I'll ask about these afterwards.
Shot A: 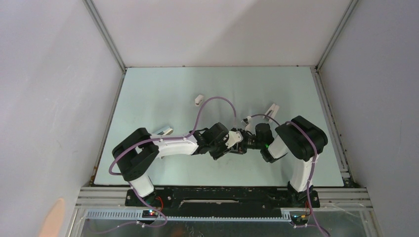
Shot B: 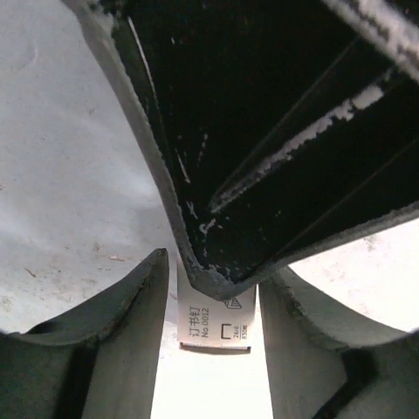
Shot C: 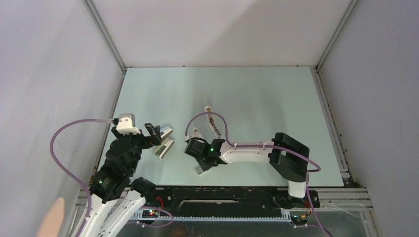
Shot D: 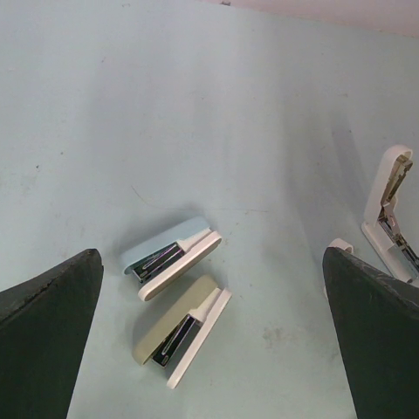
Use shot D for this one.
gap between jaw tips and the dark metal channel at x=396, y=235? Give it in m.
My estimate: 0.347 meters.
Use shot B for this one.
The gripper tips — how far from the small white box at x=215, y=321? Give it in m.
Looks like 0.026 meters.
